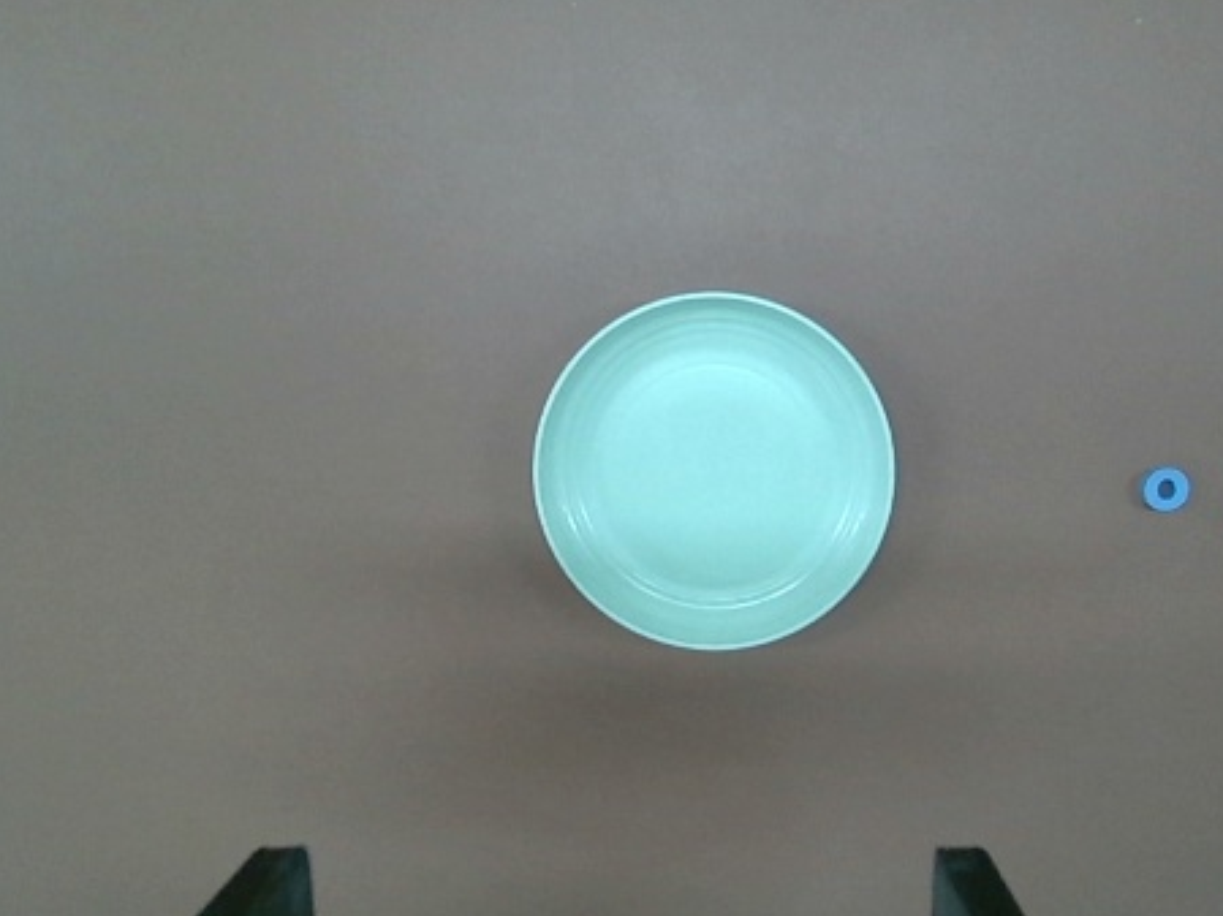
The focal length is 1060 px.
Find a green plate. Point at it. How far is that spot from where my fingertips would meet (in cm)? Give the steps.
Where the fingertips would meet: at (627, 869), depth ≈ 16.4 cm
Green plate: at (713, 447), depth ≈ 59.3 cm
Ahead = object depth - fingertip depth = 59.3 - 16.4 = 42.9 cm
Right of the fingertips ≈ 2.2 cm
Down from the fingertips ≈ -7.6 cm
Distance = √(ahead² + right² + down²) = √(42.9² + 2.2² + (-7.6)²) = 43.6 cm
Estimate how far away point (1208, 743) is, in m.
0.618
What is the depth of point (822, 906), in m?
0.640
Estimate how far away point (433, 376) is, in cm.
59.7
